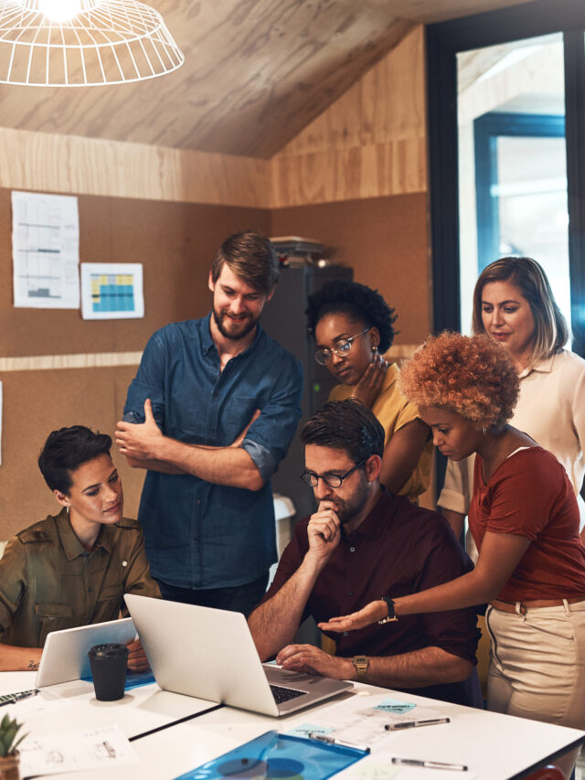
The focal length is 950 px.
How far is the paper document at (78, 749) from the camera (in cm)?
169.8
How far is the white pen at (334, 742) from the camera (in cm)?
171.4
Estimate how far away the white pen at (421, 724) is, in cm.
178.6
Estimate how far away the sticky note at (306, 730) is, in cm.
177.1
